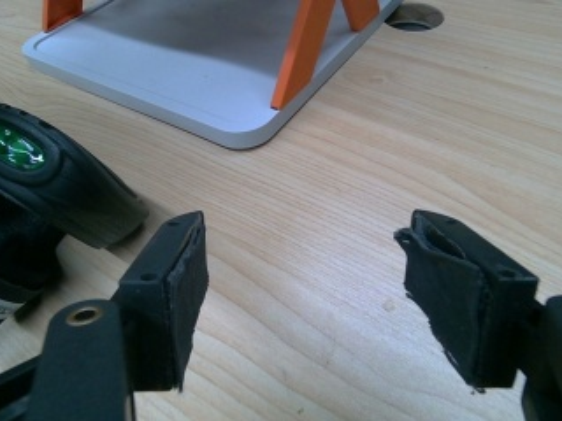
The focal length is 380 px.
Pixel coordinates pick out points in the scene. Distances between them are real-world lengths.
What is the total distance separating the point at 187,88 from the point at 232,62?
4.1 centimetres

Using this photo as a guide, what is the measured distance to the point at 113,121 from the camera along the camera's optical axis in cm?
25.6

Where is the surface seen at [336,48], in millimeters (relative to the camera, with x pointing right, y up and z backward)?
(40, 117, -273)

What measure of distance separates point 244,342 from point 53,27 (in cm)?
32.3

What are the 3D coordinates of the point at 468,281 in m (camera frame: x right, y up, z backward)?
(0.036, -0.014, -0.074)

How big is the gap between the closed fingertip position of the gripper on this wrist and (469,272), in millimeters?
49

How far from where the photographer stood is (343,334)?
15.9 cm

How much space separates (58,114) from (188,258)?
9.50 inches

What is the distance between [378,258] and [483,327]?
0.110m

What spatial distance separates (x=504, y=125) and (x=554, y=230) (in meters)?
0.077

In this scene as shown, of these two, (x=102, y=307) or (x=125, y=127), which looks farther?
(x=125, y=127)

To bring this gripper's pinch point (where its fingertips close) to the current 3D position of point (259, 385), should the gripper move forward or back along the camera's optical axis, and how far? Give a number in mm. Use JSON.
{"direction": "forward", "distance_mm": 36}

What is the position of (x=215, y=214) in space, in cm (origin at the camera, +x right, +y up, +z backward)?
(-3.5, -0.2, -20.2)

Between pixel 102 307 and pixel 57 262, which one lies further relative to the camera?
pixel 57 262

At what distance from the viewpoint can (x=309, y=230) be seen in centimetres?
19.2

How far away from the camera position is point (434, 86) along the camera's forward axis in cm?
25.9

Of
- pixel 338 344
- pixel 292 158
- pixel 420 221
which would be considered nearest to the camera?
pixel 420 221

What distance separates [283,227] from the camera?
195 mm

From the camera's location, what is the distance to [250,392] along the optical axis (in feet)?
0.484

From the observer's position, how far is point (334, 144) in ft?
0.753

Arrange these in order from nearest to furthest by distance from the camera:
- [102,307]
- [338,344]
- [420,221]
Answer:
1. [102,307]
2. [420,221]
3. [338,344]

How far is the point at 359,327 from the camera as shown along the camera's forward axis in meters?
0.161

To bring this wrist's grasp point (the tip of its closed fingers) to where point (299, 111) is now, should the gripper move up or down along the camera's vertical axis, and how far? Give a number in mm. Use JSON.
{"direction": "up", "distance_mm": 72}

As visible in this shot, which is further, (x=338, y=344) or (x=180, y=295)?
(x=338, y=344)

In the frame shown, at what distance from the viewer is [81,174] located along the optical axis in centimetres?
14.5

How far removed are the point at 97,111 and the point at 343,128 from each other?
171 mm

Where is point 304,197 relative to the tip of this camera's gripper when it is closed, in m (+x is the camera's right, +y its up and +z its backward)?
(0.006, 0.014, -0.093)
